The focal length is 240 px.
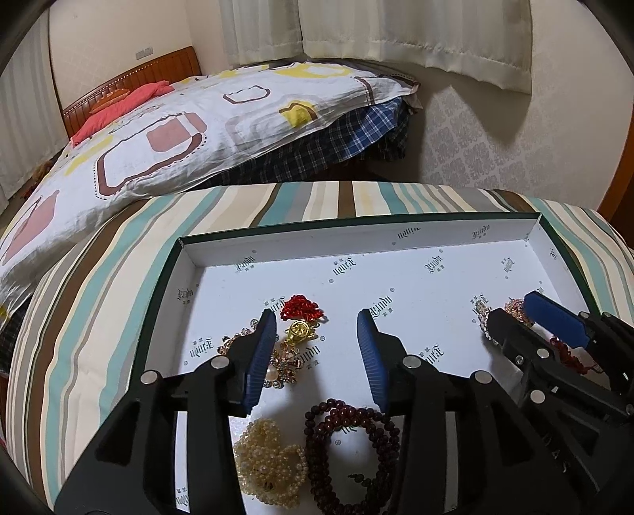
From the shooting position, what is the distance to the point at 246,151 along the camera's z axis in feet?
1.436

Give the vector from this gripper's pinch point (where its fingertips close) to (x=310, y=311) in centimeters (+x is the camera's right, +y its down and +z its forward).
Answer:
(-0.4, 0.1, 2.0)

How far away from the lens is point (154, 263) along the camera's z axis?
20.3cm

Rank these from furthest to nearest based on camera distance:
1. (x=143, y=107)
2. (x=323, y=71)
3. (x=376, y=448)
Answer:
1. (x=143, y=107)
2. (x=323, y=71)
3. (x=376, y=448)

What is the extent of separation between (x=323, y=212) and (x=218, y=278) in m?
0.121

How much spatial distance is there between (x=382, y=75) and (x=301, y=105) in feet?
1.271

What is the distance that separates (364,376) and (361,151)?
58.9 cm

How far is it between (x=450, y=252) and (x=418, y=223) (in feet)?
0.141

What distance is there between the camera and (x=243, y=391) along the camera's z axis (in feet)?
0.219

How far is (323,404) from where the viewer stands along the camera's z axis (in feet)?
0.384

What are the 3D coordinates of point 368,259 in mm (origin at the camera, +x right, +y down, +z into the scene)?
(39, 3, 184)

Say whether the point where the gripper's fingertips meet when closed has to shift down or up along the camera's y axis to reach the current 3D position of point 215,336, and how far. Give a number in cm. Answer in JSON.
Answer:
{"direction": "down", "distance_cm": 2.0}

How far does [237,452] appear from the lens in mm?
89

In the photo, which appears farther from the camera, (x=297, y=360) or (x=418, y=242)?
(x=418, y=242)

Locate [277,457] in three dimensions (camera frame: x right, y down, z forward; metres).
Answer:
(-0.020, 0.101, 0.090)

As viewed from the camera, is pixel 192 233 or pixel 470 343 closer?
pixel 470 343

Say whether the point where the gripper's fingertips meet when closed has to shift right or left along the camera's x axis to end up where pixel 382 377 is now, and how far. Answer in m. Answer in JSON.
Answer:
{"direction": "right", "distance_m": 0.023}

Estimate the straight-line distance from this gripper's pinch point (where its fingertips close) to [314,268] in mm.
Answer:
58

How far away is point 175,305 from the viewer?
15.5 cm

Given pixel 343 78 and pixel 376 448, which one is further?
pixel 343 78

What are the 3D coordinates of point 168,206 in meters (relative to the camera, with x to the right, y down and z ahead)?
(-0.207, -0.069, 0.289)

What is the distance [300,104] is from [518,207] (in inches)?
19.17

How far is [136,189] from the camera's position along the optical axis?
325 millimetres

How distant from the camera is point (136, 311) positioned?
0.166 metres

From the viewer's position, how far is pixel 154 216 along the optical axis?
0.883 ft

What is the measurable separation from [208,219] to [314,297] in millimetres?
160

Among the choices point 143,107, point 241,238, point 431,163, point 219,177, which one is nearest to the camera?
point 241,238
